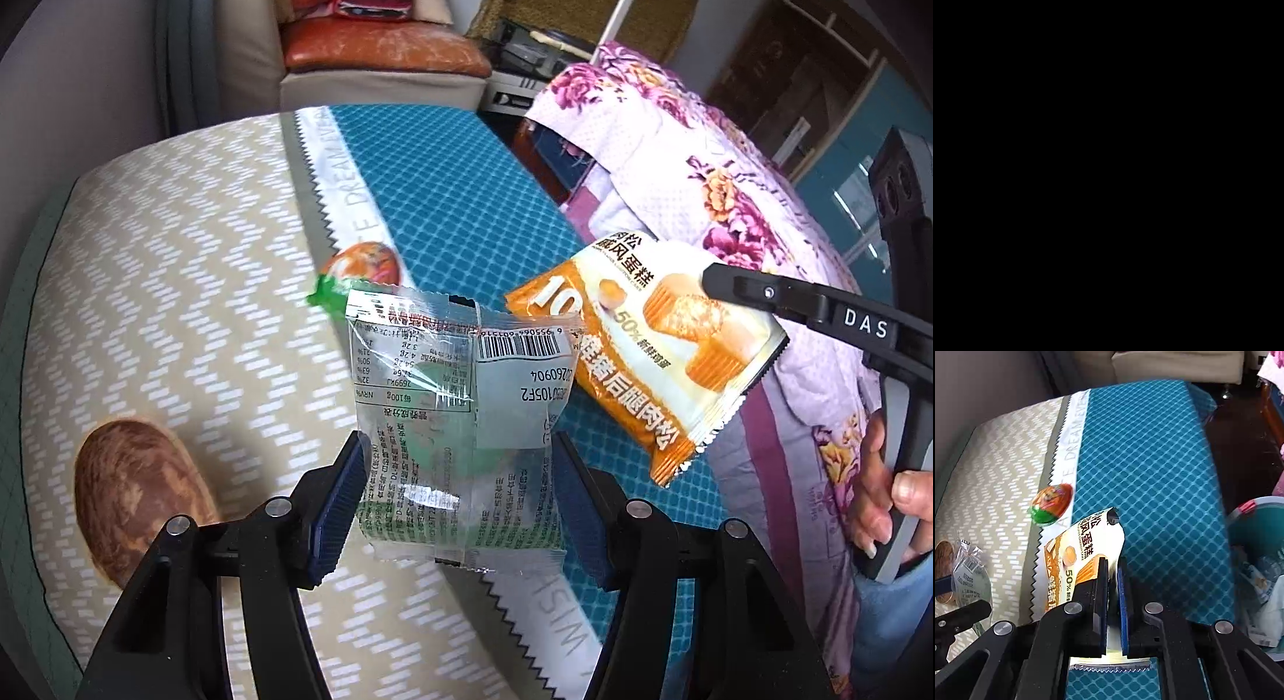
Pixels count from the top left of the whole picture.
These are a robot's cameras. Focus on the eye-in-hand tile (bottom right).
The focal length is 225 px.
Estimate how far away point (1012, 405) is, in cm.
79.8
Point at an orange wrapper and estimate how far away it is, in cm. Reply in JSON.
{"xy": [1075, 557], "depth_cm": 16.3}
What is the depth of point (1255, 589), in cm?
29.1
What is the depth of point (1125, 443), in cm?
32.4
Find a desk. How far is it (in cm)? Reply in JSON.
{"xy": [1152, 462], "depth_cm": 29.5}
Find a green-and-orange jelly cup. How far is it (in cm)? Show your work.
Pixel: (1051, 502)
Opposite edges: (1036, 524), (1064, 483)
Span in the image = √((1064 − 1036)² + (524 − 483)²) = 50 px
Real span ≈ 6.6 cm
Distance from the camera = focal length × real span ÷ span in the image = 225 × 6.6 ÷ 50 = 29.7 cm
